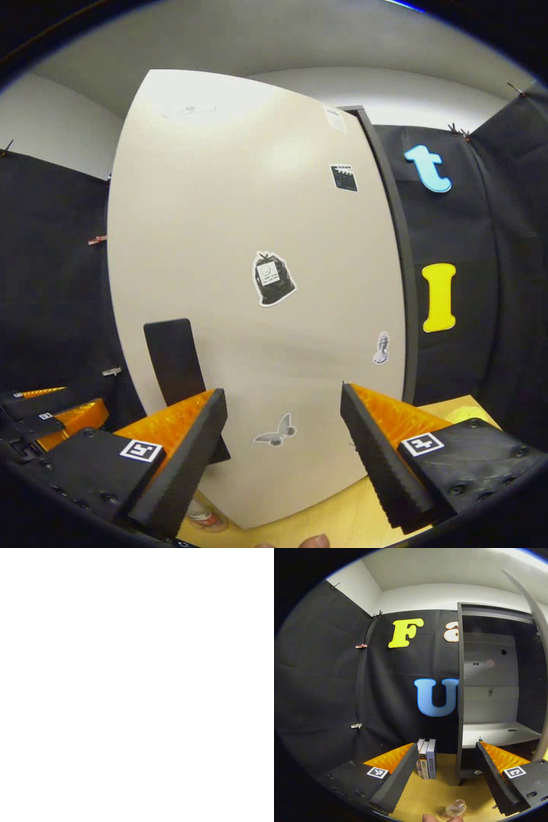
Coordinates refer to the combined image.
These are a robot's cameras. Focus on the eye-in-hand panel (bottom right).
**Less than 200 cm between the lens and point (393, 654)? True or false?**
true

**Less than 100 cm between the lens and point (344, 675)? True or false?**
true

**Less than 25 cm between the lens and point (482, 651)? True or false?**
false

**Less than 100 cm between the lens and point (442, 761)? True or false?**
true

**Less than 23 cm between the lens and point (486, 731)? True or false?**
false

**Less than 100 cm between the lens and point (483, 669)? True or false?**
true

